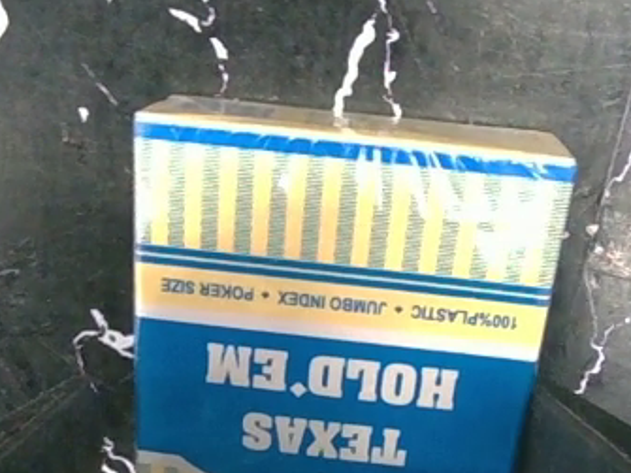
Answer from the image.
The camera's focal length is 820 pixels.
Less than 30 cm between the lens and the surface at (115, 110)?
Yes
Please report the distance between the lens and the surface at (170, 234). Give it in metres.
0.125
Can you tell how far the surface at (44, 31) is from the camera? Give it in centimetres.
14.0
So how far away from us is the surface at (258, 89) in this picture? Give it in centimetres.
14.0
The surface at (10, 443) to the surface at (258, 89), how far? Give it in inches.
2.7
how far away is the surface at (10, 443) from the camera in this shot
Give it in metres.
0.108
